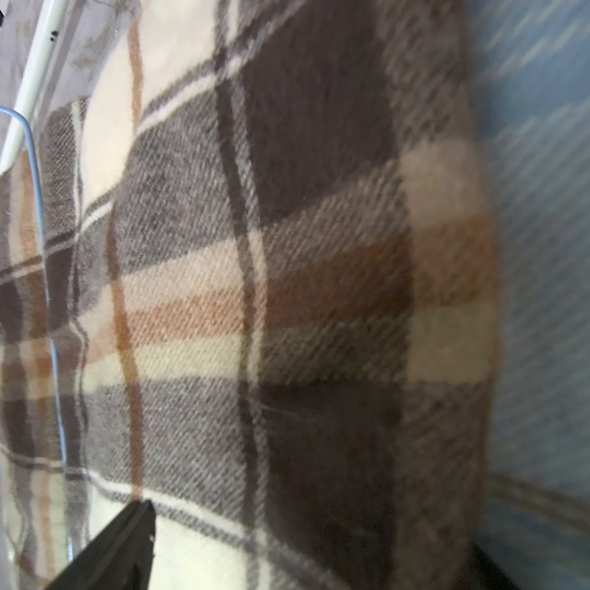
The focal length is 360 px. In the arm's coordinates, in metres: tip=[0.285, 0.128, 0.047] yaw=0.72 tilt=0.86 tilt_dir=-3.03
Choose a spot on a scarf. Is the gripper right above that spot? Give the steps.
Scarf: pixel (276, 330)
Spot straight below the gripper: (284, 517)
Offset right in the picture ≈ 0.000 m
Offset up in the picture ≈ 0.047 m
Picture right, in the arm's axes = (cos(yaw), sin(yaw)) = (cos(0.72), sin(0.72)) = (0.752, 0.659)
Picture up, in the arm's axes = (-sin(yaw), cos(yaw)) = (-0.659, 0.752)
Move = offset right × picture right + offset up × picture up = 0.000 × (0.752, 0.659) + 0.047 × (-0.659, 0.752) = (-0.031, 0.035) m
Target = tip + move = (0.285, 0.128) + (-0.031, 0.035) = (0.254, 0.163) m
Length of the move = √((-0.031)² + 0.035²) = 0.047 m
Lined up (within 0.02 m)? 0.047 ≥ 0.02, so no
